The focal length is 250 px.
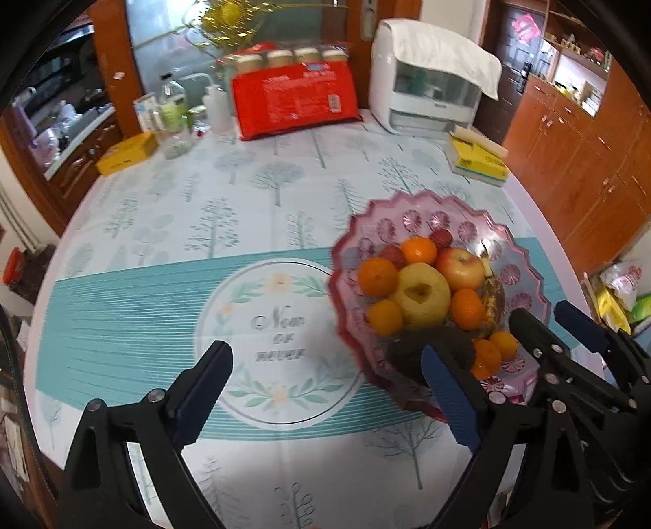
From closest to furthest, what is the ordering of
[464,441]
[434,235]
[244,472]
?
1. [464,441]
2. [244,472]
3. [434,235]

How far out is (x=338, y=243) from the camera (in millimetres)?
248

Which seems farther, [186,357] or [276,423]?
[186,357]

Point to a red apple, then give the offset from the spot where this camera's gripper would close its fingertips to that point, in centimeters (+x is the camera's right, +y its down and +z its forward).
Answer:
[462,268], offset (15.4, -4.3, 11.7)

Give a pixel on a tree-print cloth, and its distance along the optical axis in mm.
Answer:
[244, 195], 386 mm

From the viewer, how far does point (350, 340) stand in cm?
19.9

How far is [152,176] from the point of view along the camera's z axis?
0.431m

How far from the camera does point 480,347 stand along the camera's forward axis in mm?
202

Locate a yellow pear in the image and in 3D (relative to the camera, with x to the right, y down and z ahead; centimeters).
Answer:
(423, 295), at (9.9, 1.9, 23.5)

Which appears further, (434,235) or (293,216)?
(293,216)

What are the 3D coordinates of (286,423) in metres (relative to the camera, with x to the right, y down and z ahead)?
(-0.037, 0.148, 0.219)

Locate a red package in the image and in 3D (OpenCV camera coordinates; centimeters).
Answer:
(293, 98), at (-6.5, -38.1, 43.6)

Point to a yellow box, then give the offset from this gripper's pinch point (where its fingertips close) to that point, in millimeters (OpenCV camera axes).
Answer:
[126, 153], offset (-516, -355, 311)

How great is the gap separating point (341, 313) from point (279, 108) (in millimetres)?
464

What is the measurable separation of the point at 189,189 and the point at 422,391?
475 mm

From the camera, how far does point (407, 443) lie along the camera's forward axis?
8.14 inches

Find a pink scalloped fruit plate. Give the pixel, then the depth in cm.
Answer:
[411,211], 30.0 cm

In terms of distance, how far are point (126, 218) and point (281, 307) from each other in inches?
14.74

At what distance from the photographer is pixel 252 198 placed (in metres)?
0.382

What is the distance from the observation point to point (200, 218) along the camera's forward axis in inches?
14.14

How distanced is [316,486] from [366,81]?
0.810 m

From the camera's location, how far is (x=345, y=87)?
0.457 metres

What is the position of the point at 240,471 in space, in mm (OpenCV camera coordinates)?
(-85, 200, 187)
